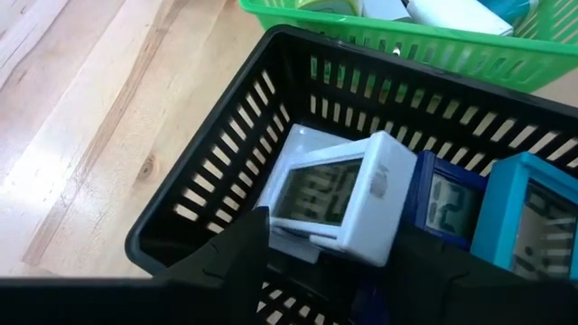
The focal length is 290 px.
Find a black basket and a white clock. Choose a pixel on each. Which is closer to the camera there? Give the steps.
Black basket: at (313, 81), depth ≈ 14.2 cm
White clock: at (334, 199), depth ≈ 8.6 cm
Compare the depths: 8.6 < 14.2
Closer to the camera: white clock
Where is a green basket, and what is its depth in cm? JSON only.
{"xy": [518, 62], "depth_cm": 12.0}
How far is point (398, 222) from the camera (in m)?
0.083
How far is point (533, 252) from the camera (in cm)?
10.1
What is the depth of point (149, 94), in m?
0.197
